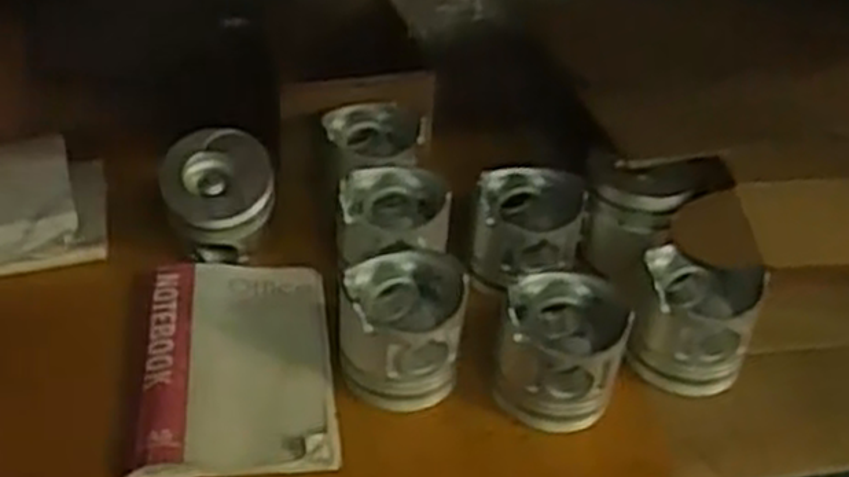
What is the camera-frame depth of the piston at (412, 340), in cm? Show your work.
Opposite edges: (404, 250), (404, 412)
Physical size across the view ~ 11.9 cm
Size in the image = 412 - 250 = 162 px
Focal length ~ 1070 px
Distance from the camera = focal length * physical size / size in the image = 1070 * 11.9 / 162 = 78.6 cm
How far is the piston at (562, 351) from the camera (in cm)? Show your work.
Opposite edges: (562, 271), (562, 433)
Physical size across the view ~ 11.7 cm
Size in the image = 433 - 271 = 162 px
Distance from the camera = focal length * physical size / size in the image = 1070 * 11.7 / 162 = 77.3 cm
